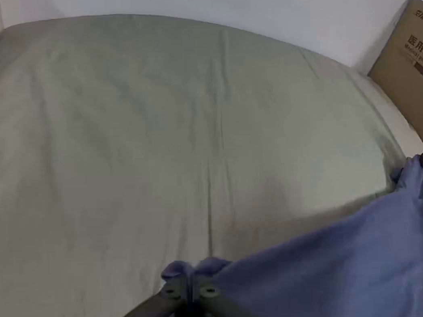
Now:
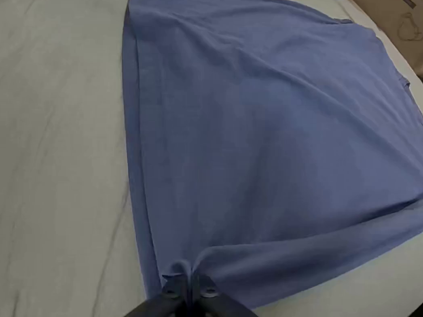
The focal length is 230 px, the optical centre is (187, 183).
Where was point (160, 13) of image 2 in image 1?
hidden
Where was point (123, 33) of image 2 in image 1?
out of view
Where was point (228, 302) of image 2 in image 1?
on the gripper
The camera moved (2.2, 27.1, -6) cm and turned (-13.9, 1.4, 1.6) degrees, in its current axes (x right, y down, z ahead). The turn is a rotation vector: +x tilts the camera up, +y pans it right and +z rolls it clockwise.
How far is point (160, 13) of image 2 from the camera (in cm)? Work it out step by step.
In image 1: hidden, so can't triangulate
Estimated depth ≈ 25.0 cm
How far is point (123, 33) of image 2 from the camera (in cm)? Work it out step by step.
In image 1: out of view, so can't triangulate
Estimated depth ≈ 22.3 cm
